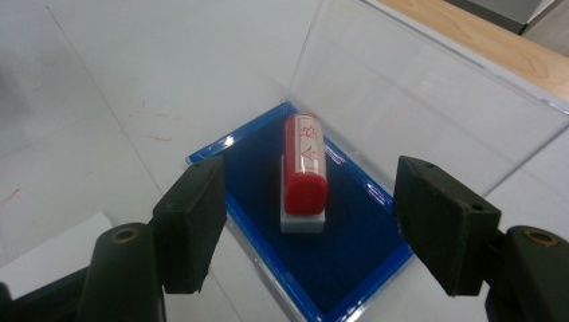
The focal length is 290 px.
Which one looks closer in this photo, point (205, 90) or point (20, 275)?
point (20, 275)

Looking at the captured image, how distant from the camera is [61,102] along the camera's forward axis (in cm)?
24.4

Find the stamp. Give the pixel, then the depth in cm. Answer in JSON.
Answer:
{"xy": [305, 172], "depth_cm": 12.7}

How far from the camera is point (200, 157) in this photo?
190 millimetres

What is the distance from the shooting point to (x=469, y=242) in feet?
0.226

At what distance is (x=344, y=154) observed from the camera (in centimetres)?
19.0

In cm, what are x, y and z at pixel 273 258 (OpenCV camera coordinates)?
(-0.6, 5.2, 15.6)

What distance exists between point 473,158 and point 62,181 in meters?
0.289

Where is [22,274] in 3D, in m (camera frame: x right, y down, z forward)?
(-0.150, 0.065, 0.166)

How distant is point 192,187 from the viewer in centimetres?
8.0

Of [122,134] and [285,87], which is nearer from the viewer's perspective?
[122,134]

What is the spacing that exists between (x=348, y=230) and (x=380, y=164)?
6.5 cm

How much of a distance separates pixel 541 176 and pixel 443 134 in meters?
0.068

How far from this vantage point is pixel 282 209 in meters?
0.154

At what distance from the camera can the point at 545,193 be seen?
0.634 ft

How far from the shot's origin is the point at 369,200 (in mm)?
174

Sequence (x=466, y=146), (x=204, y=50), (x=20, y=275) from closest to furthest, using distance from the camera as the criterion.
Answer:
1. (x=20, y=275)
2. (x=466, y=146)
3. (x=204, y=50)

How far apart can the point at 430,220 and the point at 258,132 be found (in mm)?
140
